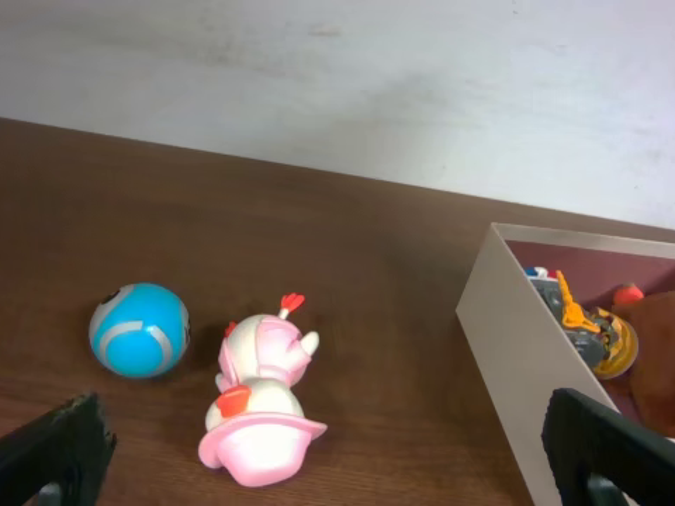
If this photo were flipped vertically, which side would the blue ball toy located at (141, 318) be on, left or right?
left
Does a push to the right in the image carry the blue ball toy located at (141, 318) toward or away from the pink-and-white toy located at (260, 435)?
toward
